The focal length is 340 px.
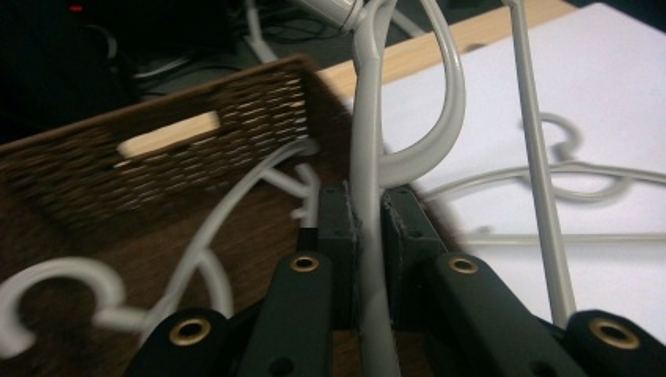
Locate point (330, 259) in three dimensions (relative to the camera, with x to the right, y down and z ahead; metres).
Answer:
(-0.001, 0.015, 0.074)

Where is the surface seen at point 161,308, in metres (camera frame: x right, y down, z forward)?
(-0.146, 0.101, 0.286)

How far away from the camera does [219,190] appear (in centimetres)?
36.5

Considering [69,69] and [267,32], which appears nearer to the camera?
[69,69]

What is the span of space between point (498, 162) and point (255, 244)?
282 mm

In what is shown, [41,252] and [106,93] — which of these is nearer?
[41,252]

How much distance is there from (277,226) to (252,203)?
0.040 m

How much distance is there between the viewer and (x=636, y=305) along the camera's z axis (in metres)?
0.294

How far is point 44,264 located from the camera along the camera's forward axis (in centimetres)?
22.7

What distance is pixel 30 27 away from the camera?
975 millimetres

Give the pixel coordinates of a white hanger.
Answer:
[195,259]

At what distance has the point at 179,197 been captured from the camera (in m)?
0.360

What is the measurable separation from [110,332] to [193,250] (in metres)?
0.092

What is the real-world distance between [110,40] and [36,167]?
1.327m

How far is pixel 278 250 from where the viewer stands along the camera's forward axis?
32.6 centimetres

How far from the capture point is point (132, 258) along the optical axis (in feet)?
1.056

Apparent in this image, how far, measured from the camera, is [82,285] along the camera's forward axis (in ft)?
0.992

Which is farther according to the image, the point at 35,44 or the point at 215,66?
the point at 215,66
